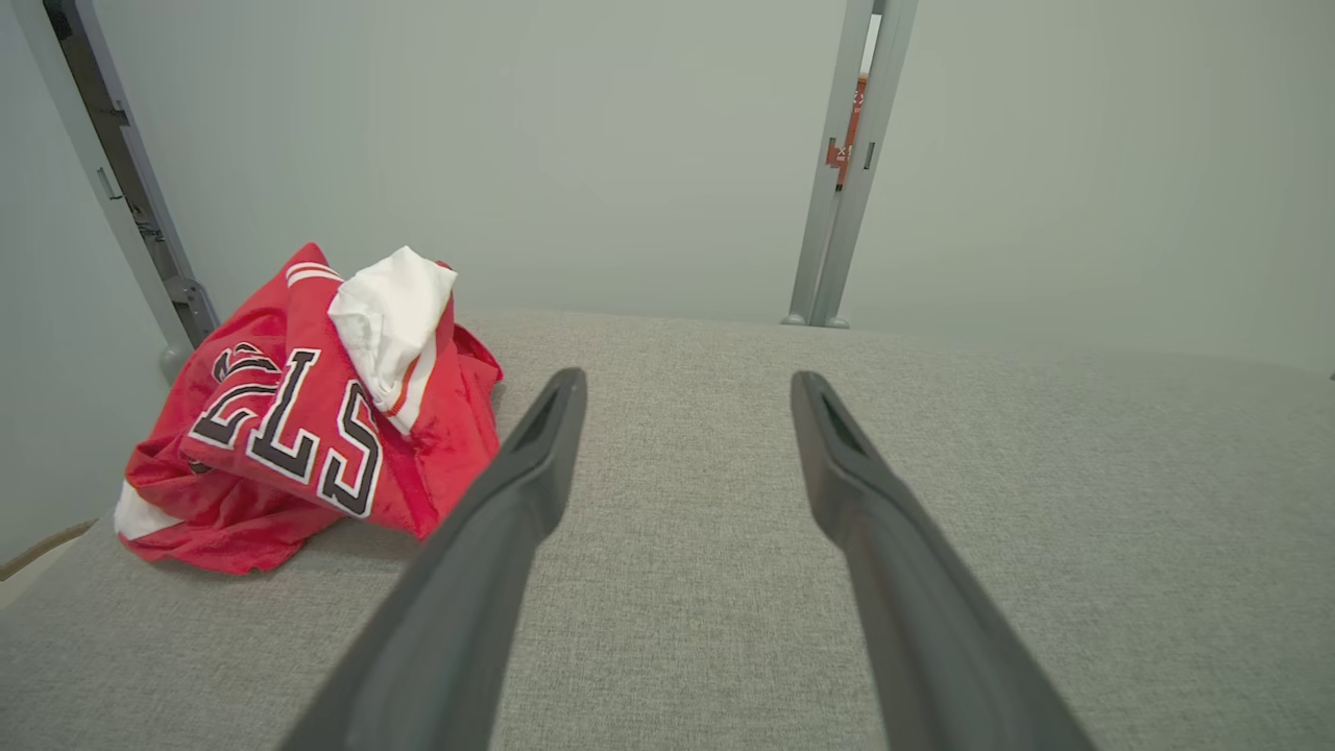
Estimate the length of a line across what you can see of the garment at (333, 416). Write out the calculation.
Physical size: about 19.9 cm
Endpoints: (214, 569), (449, 269)
Size in pixels = sqrt((449 - 214)^2 + (569 - 269)^2) = 381 px
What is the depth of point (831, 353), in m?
0.44
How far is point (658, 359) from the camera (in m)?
0.41
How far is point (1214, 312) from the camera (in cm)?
75.0
